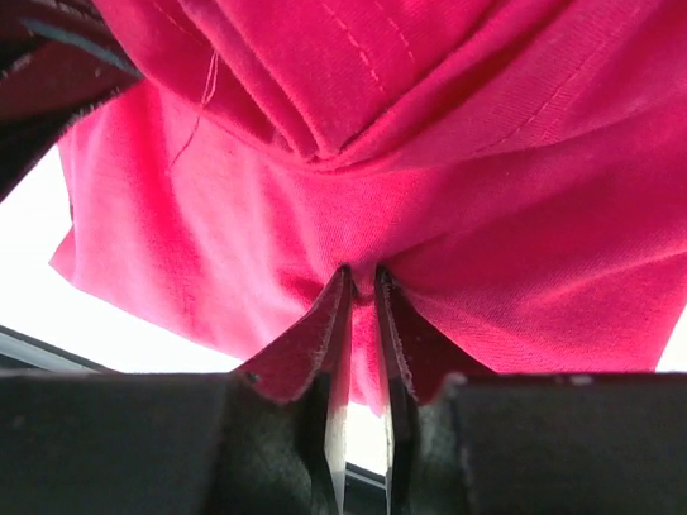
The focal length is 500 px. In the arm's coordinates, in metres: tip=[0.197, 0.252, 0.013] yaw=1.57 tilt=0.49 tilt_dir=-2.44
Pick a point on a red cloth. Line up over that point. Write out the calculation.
Red cloth: pixel (511, 106)
Going straight down, the gripper lands at: (363, 281)
Gap right in the picture ≈ 0.038 m
Gap up in the picture ≈ 0.063 m
Picture right, in the arm's axes = (cos(yaw), sin(yaw)) = (cos(1.57), sin(1.57)) = (0.001, 1.000)
Picture up, in the arm's axes = (-sin(yaw), cos(yaw)) = (-1.000, 0.001)
Move = gap right × picture right + gap up × picture up = 0.038 × (0.001, 1.000) + 0.063 × (-1.000, 0.001) = (-0.063, 0.038) m
New position = tip + move = (0.197, 0.252) + (-0.063, 0.038) = (0.134, 0.290) m
Distance to move = √((-0.063)² + 0.038²) = 0.074 m
Lined up to begin with (within 0.02 m)? 0.074 ≥ 0.02, so no
